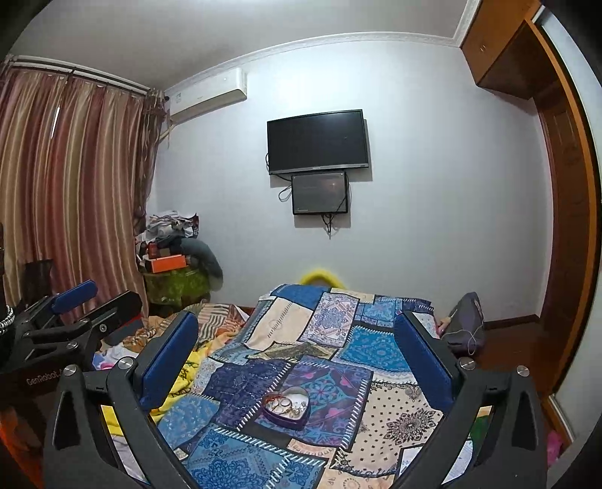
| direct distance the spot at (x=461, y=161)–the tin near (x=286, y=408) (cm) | 181.7 |
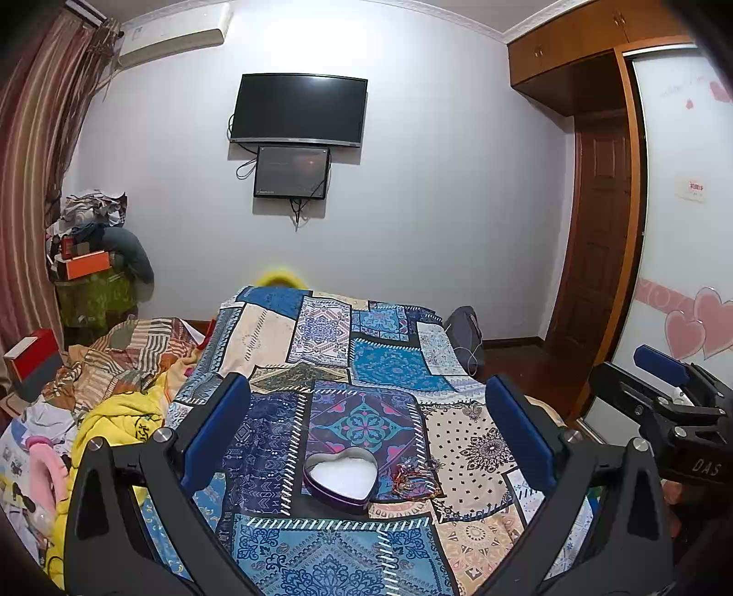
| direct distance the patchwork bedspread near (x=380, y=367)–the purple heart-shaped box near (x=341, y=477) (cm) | 46.1 |
